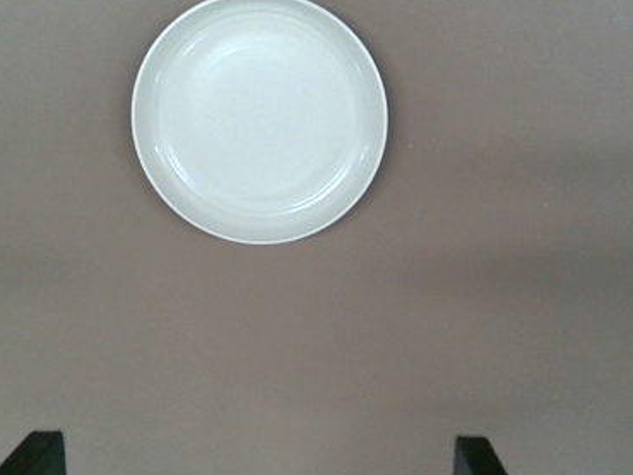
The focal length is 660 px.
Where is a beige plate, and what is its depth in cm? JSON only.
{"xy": [259, 115], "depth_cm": 53.5}
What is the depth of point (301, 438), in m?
0.62
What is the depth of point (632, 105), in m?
0.53
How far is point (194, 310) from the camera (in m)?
0.59
